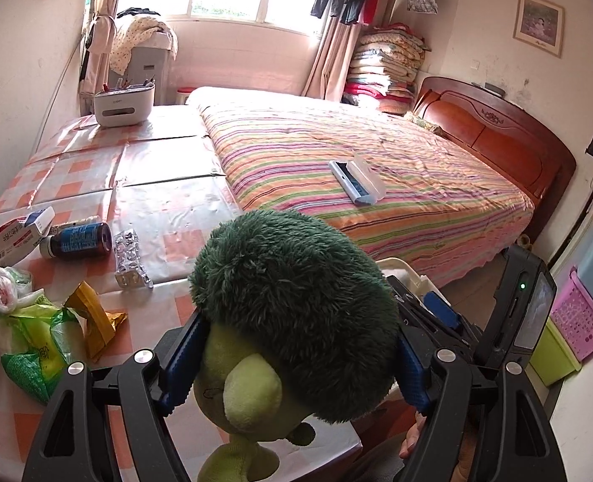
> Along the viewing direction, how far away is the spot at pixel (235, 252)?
0.09 metres
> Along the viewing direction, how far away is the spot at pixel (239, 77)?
2.32 metres
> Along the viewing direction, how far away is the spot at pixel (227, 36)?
1.95 metres
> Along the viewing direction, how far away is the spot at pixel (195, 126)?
0.69 metres
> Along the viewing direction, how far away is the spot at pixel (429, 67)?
2.04 metres
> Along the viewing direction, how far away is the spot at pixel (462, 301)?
1.04 metres
